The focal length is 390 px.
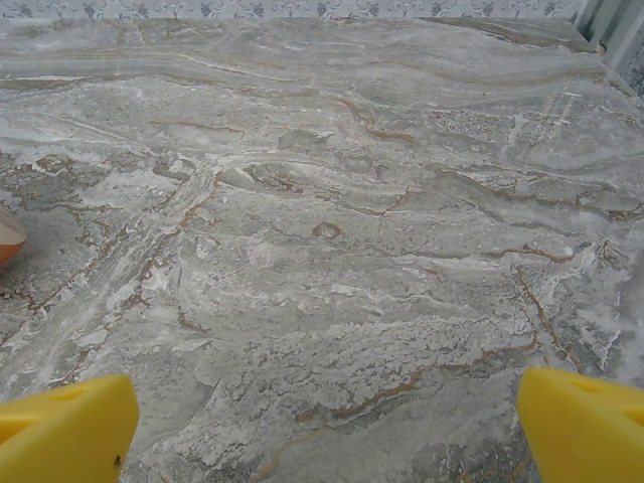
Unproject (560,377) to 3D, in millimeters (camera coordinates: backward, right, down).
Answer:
(-82, 50, 29)

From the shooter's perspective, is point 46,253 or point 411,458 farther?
point 46,253

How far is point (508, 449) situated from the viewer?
0.14 m

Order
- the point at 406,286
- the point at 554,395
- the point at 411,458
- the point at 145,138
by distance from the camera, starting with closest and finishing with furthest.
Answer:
1. the point at 554,395
2. the point at 411,458
3. the point at 406,286
4. the point at 145,138

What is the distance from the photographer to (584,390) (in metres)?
0.08

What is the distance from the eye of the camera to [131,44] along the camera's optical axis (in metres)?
0.34

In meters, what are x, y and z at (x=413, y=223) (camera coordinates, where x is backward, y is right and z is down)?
(-0.210, 0.048, -0.010)

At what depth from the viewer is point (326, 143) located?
252mm

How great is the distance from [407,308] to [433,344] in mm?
20

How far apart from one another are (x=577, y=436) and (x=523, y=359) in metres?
0.10

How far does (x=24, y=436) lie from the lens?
0.06 metres

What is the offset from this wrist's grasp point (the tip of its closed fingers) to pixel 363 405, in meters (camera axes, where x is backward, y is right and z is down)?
(-0.059, 0.015, 0.028)

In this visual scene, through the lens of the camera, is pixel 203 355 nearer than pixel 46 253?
Yes

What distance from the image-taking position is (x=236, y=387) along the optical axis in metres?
0.16

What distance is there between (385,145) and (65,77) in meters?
0.25

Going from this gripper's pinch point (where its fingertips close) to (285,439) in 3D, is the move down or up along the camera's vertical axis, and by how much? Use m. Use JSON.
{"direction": "down", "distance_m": 0.038}

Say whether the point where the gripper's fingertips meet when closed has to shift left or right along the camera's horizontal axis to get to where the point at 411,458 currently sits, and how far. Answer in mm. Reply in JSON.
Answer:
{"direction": "right", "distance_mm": 31}

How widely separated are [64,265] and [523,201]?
0.804 ft

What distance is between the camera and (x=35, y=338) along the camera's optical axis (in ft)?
0.56

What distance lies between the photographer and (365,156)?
0.802 feet

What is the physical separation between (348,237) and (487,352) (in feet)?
0.28

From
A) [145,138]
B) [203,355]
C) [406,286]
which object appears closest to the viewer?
[203,355]

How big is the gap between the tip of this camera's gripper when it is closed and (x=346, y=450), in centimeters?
6.5

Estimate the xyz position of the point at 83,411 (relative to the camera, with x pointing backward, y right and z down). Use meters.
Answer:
(-0.075, -0.046, 0.033)

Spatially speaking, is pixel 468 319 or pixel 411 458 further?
pixel 468 319

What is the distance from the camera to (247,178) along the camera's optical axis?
232mm

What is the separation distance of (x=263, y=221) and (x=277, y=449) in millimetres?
111
